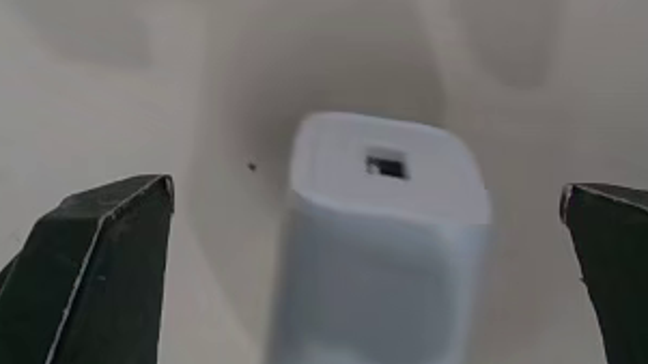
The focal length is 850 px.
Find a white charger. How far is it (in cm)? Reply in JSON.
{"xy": [367, 326], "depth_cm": 9.5}
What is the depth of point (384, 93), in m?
0.121
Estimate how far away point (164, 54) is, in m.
0.121
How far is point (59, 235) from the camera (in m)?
0.078
